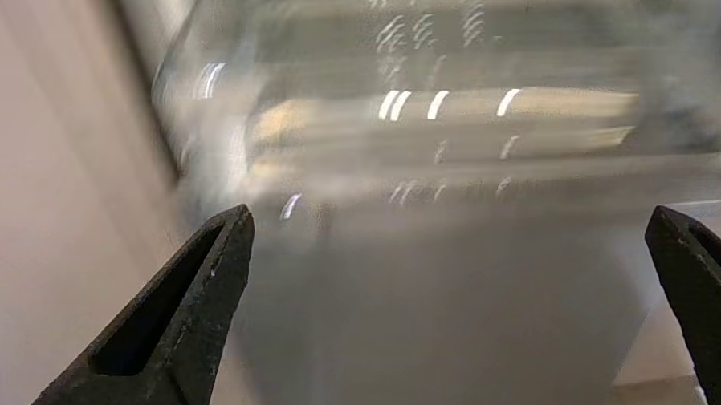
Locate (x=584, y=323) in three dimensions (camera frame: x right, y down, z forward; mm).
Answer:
(307, 164, 679)

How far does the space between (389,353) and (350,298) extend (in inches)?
5.04

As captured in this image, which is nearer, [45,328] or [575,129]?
[575,129]

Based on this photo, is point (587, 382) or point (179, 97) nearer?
point (179, 97)

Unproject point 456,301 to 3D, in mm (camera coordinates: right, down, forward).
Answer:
(117, 118, 620)

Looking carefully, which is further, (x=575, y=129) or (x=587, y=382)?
(x=587, y=382)

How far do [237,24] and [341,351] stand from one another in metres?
0.404

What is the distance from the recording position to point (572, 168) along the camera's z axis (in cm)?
50.0

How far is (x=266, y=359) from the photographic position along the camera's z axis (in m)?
0.669

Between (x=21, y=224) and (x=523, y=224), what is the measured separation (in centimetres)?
54.0

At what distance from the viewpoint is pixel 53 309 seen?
0.694 meters

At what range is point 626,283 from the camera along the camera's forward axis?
62.8 cm

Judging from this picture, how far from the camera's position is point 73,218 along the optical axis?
60.0 centimetres

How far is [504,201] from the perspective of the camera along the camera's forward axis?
0.521 metres

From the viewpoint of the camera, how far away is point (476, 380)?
750mm

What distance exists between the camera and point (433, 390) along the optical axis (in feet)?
2.479

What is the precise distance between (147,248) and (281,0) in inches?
13.04
